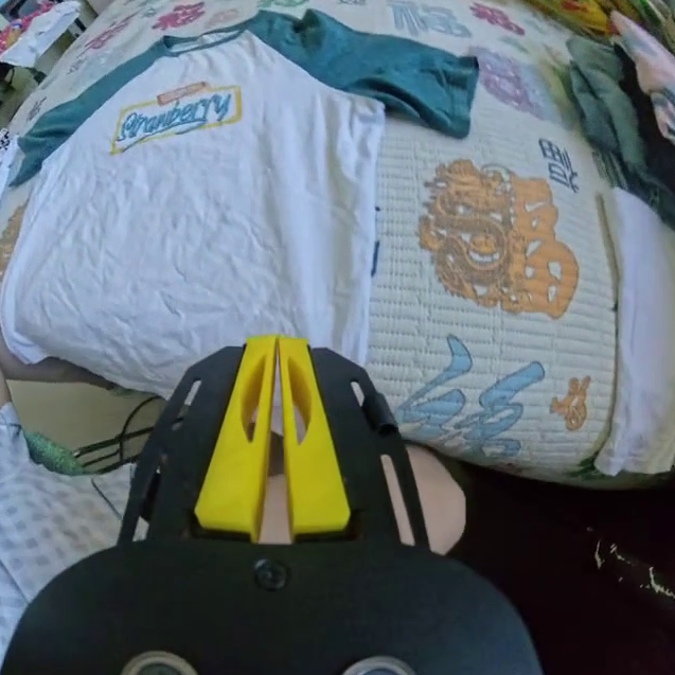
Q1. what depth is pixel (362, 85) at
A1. 30.5 cm

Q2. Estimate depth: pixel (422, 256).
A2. 28.9 cm

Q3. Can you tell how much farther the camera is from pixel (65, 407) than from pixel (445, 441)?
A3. 48.5 cm

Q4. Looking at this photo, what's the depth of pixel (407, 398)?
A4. 27.9 cm

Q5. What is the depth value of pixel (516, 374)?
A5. 27.8 cm

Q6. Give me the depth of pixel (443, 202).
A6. 29.7 cm

